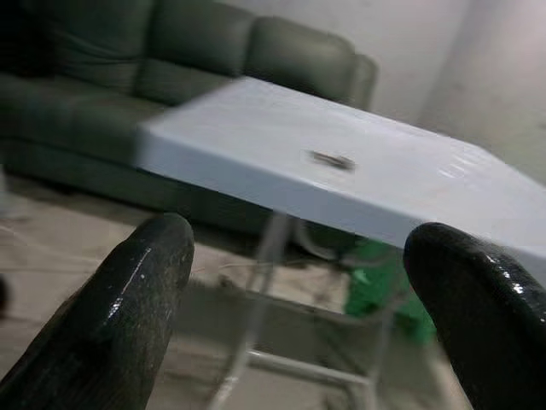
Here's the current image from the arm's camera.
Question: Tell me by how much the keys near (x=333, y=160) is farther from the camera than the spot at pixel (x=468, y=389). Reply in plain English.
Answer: Measured from the camera, the keys near (x=333, y=160) sits behind the spot at pixel (x=468, y=389) by 0.384 m.

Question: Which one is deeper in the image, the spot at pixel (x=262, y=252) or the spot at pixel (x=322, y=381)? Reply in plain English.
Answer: Looking at the spot at pixel (x=322, y=381) and the spot at pixel (x=262, y=252), the one further back is the spot at pixel (x=322, y=381).

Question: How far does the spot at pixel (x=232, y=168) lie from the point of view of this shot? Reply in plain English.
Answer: The spot at pixel (x=232, y=168) lies at roughly 0.362 m from the camera.

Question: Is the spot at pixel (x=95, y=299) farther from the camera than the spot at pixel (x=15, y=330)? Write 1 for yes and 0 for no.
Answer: 0

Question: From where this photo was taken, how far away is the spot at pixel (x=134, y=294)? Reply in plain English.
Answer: The estimated depth of the spot at pixel (x=134, y=294) from the camera is 0.065 m.

